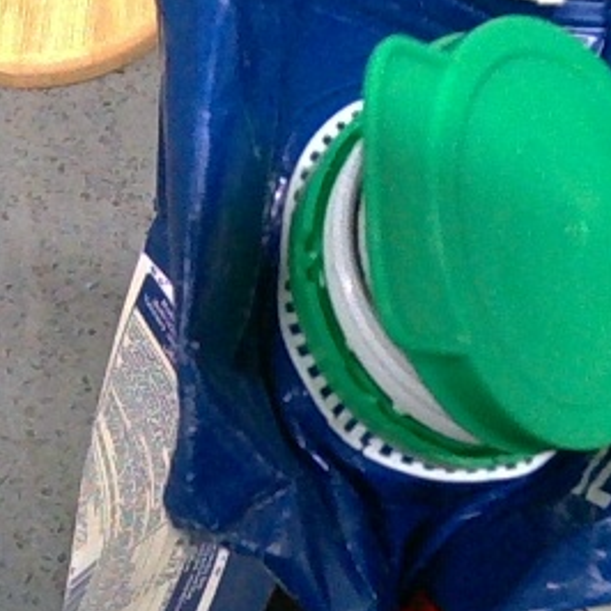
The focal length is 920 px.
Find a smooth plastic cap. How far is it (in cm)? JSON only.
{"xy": [531, 242], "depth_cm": 6.5}
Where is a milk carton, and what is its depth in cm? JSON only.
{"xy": [246, 230], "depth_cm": 7.2}
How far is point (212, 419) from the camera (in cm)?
6.9
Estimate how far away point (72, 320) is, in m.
0.263
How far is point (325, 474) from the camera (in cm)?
7.5
